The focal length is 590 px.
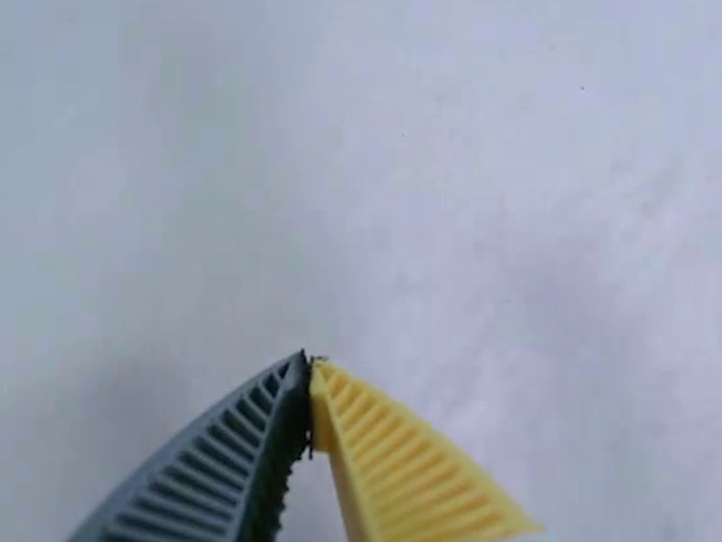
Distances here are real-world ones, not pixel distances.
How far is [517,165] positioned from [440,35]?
64 millimetres

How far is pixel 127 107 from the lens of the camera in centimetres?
22.3

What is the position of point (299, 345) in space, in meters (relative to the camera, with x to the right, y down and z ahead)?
(-0.020, 0.024, 0.190)

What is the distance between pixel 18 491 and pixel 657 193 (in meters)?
0.23

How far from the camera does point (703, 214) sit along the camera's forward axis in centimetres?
20.8

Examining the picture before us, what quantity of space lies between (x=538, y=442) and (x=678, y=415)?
0.04 m

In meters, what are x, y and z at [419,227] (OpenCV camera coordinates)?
(0.021, -0.015, 0.206)

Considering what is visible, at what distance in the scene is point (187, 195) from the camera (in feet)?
0.69

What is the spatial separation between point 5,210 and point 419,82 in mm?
158

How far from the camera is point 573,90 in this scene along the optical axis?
227 mm

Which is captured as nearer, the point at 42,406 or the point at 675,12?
the point at 42,406

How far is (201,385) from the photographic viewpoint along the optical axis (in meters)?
0.18

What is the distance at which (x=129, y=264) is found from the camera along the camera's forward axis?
0.655 feet

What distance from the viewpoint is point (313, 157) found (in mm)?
216

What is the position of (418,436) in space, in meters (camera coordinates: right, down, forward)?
(0.010, 0.029, 0.104)

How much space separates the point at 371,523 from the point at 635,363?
0.437 ft

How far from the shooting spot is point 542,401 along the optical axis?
18.4cm

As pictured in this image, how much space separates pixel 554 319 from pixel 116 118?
6.83 inches

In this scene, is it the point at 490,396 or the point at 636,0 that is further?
the point at 636,0

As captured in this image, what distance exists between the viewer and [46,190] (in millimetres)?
210
